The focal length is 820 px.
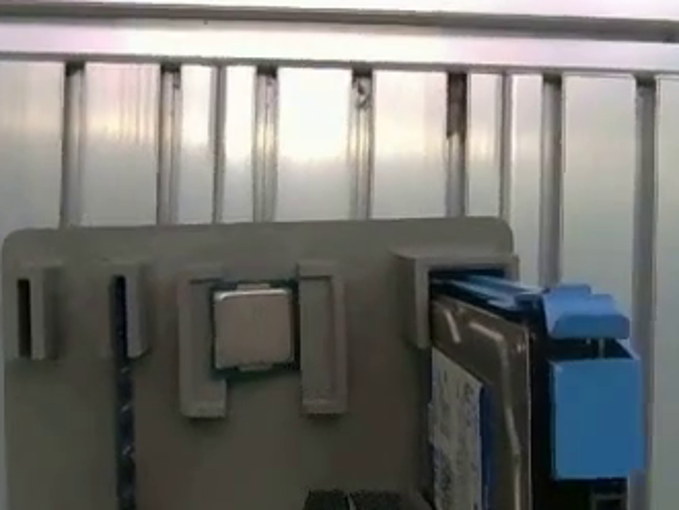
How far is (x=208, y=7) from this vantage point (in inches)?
13.14

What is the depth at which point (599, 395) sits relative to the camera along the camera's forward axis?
18.5cm

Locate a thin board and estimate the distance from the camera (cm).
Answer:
(126,434), 31.6 cm

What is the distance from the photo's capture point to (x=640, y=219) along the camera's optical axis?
1.161ft

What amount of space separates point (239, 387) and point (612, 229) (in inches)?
6.64

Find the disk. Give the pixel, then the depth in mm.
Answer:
(486,422), 223 mm

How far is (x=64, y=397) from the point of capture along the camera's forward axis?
0.33 meters

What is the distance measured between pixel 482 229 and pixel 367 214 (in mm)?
48

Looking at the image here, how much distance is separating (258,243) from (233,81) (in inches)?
2.72

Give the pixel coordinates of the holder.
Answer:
[260, 461]

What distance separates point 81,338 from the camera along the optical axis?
325mm

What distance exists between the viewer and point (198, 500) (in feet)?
1.08

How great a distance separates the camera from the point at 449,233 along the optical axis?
13.23 inches

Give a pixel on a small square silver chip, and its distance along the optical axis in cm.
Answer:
(252,323), 32.1 cm

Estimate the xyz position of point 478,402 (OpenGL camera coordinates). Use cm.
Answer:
(3.8, -4.1, -23.1)

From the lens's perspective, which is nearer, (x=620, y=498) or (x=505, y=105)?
(x=620, y=498)

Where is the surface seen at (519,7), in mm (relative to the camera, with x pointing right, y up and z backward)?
(76, 104, -343)

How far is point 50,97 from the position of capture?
1.086 feet

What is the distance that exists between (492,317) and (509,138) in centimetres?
14.7

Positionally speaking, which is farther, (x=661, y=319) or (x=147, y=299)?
(x=661, y=319)

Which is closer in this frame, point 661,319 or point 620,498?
point 620,498
